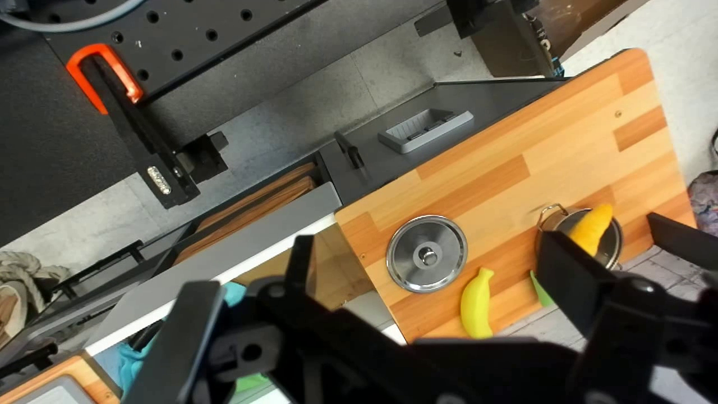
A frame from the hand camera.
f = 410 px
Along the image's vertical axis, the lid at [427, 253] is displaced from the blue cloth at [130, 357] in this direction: up.
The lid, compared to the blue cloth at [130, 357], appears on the right side in the image.
